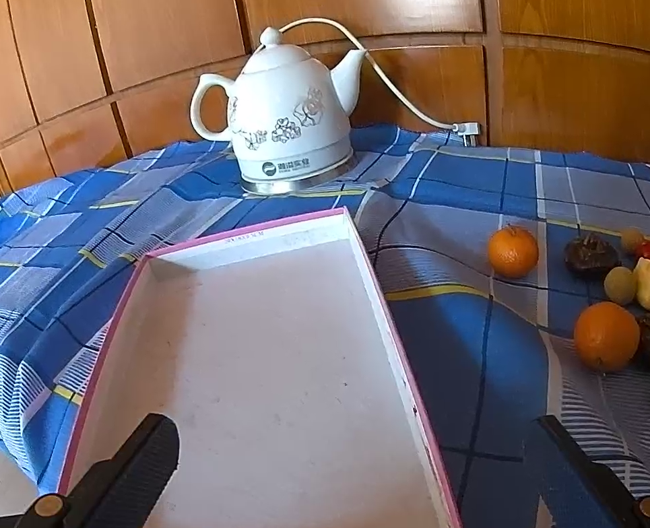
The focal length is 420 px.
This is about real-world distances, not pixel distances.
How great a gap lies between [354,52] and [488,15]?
209mm

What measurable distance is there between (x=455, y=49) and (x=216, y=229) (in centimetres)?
40.7

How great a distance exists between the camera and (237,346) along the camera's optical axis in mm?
272

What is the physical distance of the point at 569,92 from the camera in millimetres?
474

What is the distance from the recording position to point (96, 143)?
2.911ft

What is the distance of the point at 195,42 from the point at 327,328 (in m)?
0.64

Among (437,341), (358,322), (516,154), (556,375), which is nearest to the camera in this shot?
(556,375)

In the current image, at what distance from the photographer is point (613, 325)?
190 millimetres

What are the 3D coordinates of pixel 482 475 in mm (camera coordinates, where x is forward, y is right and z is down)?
(168, 74, 100)

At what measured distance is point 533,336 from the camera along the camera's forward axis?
219mm

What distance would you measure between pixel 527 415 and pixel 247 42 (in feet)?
2.23

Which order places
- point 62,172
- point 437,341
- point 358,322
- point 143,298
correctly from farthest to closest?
point 62,172
point 143,298
point 358,322
point 437,341

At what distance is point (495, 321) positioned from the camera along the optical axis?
227 mm

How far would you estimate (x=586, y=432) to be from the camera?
153 millimetres

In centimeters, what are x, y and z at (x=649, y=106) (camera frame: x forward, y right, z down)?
(42.4, 45.5, -23.9)

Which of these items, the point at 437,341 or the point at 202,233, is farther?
the point at 202,233

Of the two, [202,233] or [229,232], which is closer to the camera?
[229,232]

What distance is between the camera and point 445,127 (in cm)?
52.0

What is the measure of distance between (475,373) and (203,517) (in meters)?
0.16

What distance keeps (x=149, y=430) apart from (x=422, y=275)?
0.23m

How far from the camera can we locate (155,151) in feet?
2.61

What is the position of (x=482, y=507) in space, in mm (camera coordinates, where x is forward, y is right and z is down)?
(154, 71, 110)

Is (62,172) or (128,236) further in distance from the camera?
(62,172)
